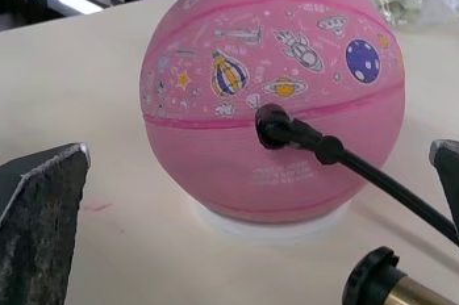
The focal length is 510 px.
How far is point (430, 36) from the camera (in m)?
0.668
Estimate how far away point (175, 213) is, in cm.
37.4
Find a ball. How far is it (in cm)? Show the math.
Position in the image: (279, 32)
Edges: (140, 92), (404, 92)
Size in the image = 404 - 140 = 264 px
Real size ≈ 15.7 cm
Depth = focal length · real size / size in the image = 510 · 15.7 / 264 = 30.3 cm
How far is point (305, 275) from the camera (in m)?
0.316
